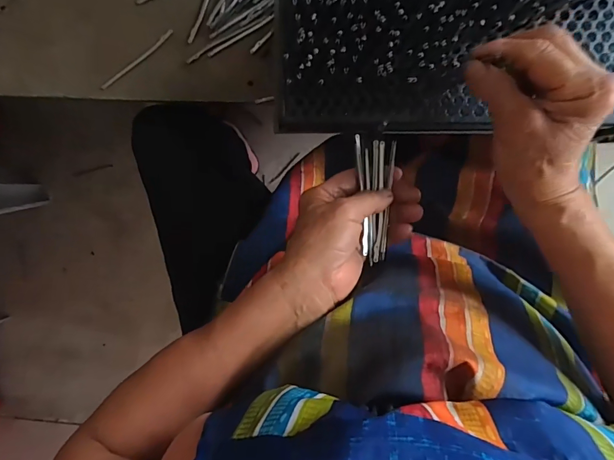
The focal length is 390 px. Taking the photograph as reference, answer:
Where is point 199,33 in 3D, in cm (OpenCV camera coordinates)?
(-12.4, -22.5, 43.8)

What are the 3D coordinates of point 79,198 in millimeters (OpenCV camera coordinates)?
(-600, -84, 1000)

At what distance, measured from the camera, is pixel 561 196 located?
275 millimetres

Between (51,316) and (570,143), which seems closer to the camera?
(570,143)

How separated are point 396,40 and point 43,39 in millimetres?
408

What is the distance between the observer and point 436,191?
488mm

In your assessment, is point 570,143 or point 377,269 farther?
point 377,269

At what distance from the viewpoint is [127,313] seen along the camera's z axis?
105.1 centimetres

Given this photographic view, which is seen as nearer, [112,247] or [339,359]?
[339,359]

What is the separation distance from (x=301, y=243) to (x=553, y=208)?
0.582 ft

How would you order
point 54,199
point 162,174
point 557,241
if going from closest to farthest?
point 557,241 → point 162,174 → point 54,199

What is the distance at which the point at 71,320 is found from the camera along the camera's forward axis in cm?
100.2

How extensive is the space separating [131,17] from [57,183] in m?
0.707

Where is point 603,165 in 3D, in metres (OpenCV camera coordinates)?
(0.698, -0.152, 0.953)

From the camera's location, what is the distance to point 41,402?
1.009 m

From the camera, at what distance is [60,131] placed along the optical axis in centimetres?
95.6

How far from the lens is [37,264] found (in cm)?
98.1

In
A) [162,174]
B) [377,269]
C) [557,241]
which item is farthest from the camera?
[162,174]

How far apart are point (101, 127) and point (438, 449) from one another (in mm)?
1050

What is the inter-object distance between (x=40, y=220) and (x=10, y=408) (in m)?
0.496

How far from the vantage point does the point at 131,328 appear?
105.3 cm

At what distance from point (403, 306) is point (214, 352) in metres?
0.147

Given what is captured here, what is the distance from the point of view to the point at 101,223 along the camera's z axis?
40.07 inches
